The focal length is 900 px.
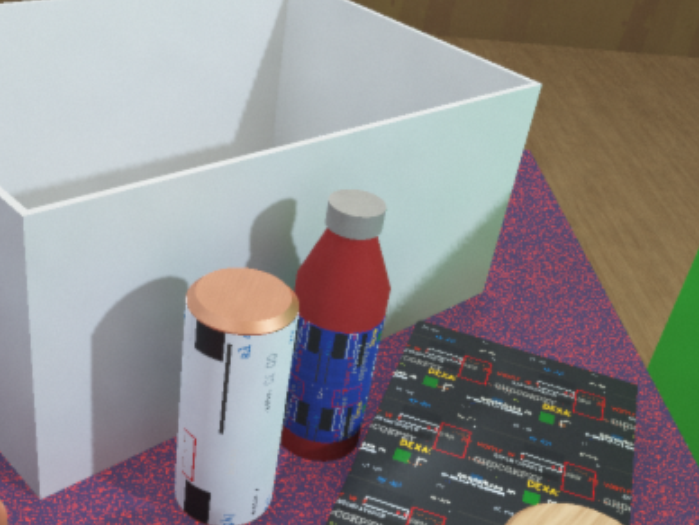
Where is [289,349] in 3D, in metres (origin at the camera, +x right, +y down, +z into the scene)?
(-0.028, 0.041, 0.421)

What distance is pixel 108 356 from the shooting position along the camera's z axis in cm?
45.1

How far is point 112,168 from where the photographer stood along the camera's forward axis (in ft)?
2.378

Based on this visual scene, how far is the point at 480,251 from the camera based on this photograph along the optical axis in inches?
26.70

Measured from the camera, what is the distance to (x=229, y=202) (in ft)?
1.519

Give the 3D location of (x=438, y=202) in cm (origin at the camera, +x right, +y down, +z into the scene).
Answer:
(5.9, -3.9, 60.5)

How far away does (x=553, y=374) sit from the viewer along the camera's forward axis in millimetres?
586

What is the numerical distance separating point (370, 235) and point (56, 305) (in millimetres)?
157

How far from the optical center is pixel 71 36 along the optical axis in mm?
646

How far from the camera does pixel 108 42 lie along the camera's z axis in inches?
26.40

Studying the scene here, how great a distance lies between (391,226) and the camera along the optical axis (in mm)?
578
